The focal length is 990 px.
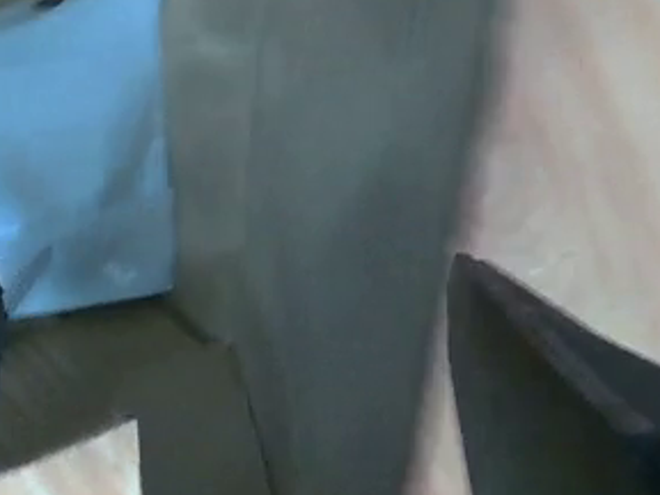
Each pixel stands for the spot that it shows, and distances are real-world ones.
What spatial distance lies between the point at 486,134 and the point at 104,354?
87 millimetres

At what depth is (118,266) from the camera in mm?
182

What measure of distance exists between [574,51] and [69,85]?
0.096 metres

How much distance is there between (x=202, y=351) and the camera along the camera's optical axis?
7.24 inches

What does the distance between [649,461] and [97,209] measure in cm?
11.9

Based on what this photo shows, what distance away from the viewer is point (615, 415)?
8.9cm

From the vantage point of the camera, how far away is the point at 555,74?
7.66 inches

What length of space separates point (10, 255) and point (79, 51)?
0.039 meters

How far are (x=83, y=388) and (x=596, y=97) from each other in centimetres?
11.6

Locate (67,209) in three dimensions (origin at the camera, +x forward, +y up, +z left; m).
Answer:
(0.174, 0.007, 0.048)

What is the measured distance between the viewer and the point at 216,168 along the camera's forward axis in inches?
6.97

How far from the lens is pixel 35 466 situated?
211mm

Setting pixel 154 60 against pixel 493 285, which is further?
pixel 154 60

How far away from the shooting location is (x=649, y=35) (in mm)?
194

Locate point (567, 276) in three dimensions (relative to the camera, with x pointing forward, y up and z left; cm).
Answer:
(21.1, -0.5, -4.8)

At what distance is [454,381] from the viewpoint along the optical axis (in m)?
0.144

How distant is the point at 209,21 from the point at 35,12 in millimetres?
32

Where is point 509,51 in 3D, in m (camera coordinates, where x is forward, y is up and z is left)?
(0.191, 0.038, -0.034)

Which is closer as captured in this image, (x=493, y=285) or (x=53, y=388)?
(x=493, y=285)

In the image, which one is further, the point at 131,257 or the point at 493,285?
the point at 131,257

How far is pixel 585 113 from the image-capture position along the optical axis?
0.198 meters
